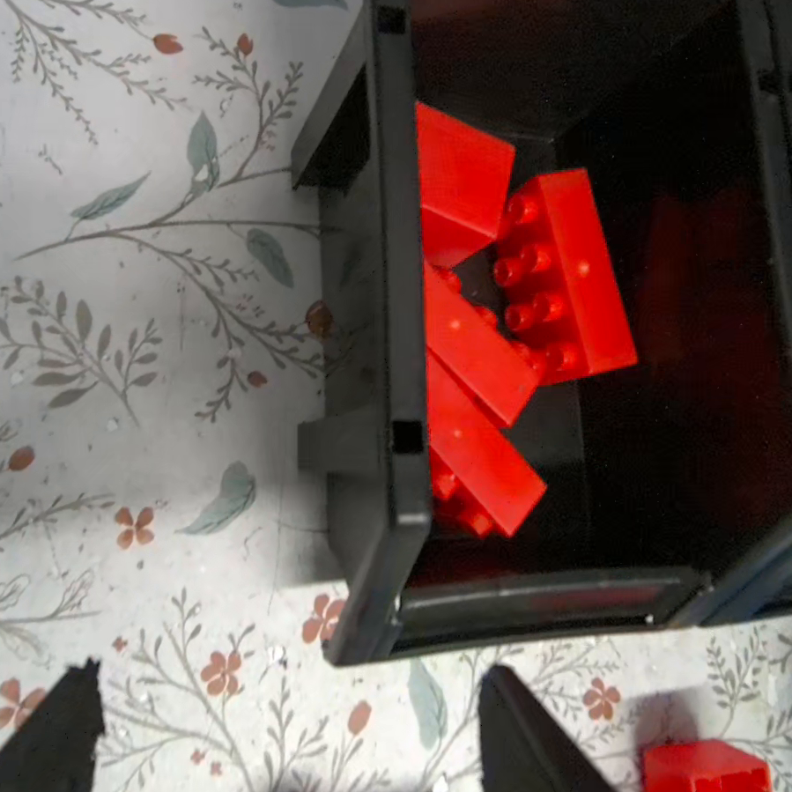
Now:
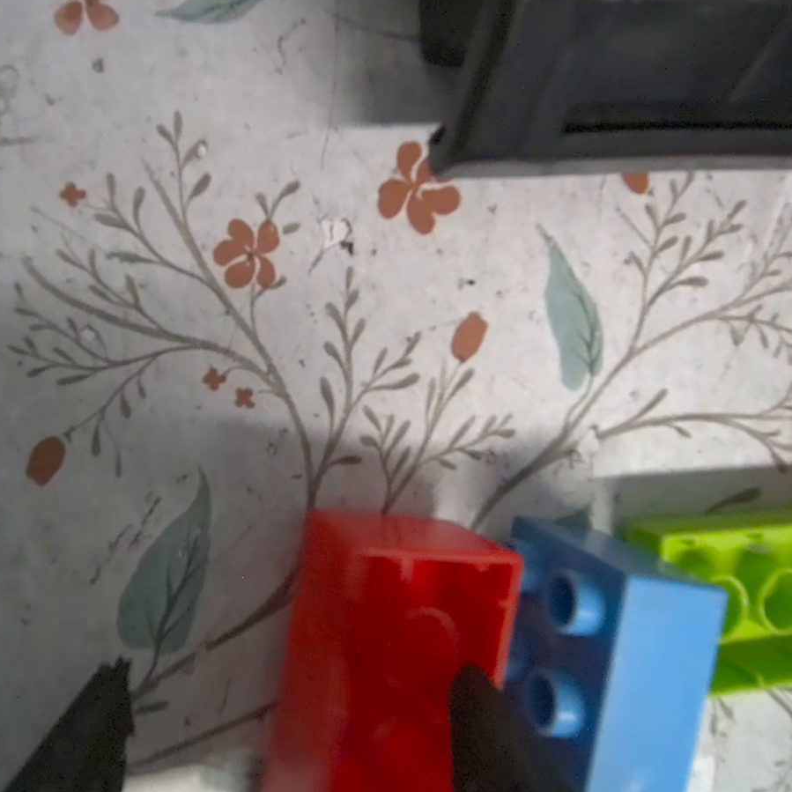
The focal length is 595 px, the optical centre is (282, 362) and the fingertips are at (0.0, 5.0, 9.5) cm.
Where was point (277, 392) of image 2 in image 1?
[237, 763]
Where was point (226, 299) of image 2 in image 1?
[207, 703]
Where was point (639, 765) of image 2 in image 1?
out of view
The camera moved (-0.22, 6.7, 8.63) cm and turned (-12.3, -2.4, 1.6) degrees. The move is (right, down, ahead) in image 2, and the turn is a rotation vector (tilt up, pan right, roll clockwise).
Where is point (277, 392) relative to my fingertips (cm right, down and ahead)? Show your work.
In image 1: (237, 763)
Lens distortion: small, but non-square pixels can throw off triangulation
Depth by eye ≈ 11.2 cm
Right of the camera = (x − centre x) × depth / focal length = (277 − 282) × 11.2 / 595 = -0.1 cm
Down from the camera = (y − centre y) × depth / focal length = (392 − 362) × 11.2 / 595 = 0.6 cm
Offset = (right, down, depth) − fingertips = (-0.1, 0.6, 11.2) − (0.0, 5.0, 9.5) = (-0.1, -4.4, 1.7) cm
Would the fingertips close on that exact spot? no
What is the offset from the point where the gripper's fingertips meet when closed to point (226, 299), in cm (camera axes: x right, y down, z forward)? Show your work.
In image 1: (207, 703)
Lens distortion: small, but non-square pixels can throw off triangulation
Depth by eye ≈ 10.9 cm
Right of the camera = (x − centre x) × depth / focal length = (226 − 282) × 10.9 / 595 = -1.0 cm
Down from the camera = (y − centre y) × depth / focal length = (299 − 362) × 10.9 / 595 = -1.2 cm
Offset = (right, down, depth) − fingertips = (-1.0, -1.2, 10.9) − (0.0, 5.0, 9.5) = (-1.0, -6.2, 1.4) cm
Would the fingertips close on that exact spot? no
